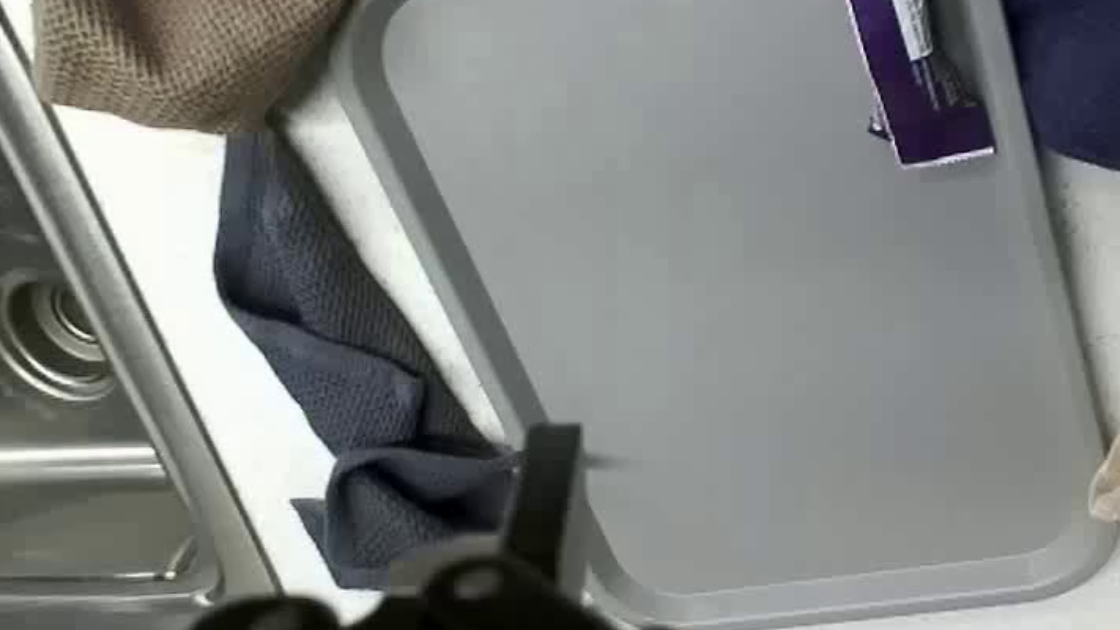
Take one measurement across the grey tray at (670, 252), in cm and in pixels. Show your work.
True span ≈ 30.2 cm
Edges: (457, 330), (1040, 169)
Apparent span = √((1040 − 457)² + (330 − 169)²) = 605 px
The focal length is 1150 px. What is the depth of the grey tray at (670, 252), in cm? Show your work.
Depth = focal length × true span / apparent span = 1150 × 30.2 / 605 = 57.4 cm
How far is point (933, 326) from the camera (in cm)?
56.3
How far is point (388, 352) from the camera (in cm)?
62.6
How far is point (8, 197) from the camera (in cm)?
82.7
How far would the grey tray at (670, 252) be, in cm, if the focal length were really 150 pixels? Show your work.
Depth = focal length × true span / apparent span = 150 × 30.2 / 605 = 7.5 cm
